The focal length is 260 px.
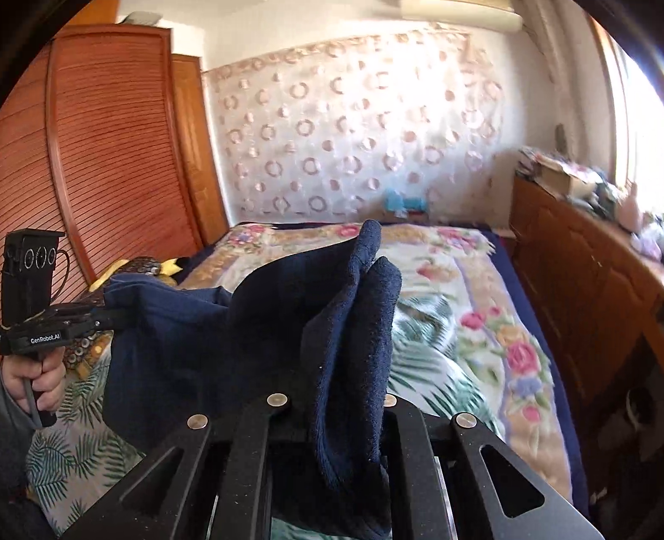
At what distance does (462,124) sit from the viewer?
4.715 ft

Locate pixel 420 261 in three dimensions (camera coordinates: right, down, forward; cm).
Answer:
(35.4, -3.5, 100.2)

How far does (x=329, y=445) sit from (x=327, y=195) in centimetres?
200.7

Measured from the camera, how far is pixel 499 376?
1.548ft

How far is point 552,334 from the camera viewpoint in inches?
38.71

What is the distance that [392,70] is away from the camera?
1388 millimetres

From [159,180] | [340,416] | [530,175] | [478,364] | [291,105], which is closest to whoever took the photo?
[340,416]

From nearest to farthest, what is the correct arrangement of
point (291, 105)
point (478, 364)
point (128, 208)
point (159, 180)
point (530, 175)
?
1. point (478, 364)
2. point (128, 208)
3. point (159, 180)
4. point (530, 175)
5. point (291, 105)

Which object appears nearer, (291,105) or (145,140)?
(145,140)

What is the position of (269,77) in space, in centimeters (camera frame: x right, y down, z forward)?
(-47.8, -150.3, 157.4)

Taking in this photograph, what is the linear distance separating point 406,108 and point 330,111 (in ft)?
1.779

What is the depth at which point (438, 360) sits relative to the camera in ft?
0.905

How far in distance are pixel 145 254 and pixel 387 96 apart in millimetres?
1754

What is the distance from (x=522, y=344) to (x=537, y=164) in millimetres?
1260

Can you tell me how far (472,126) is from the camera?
4.658ft

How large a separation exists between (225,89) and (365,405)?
7.911 feet

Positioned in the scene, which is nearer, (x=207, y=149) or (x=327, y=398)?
(x=327, y=398)

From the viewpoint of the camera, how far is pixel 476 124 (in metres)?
1.404

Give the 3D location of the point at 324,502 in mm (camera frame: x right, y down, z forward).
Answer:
(-2, 74, 58)

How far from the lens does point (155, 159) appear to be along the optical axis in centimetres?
95.6

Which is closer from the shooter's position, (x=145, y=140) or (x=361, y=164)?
(x=145, y=140)

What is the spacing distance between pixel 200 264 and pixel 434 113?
5.646ft

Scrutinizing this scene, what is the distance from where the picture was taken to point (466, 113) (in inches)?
54.61
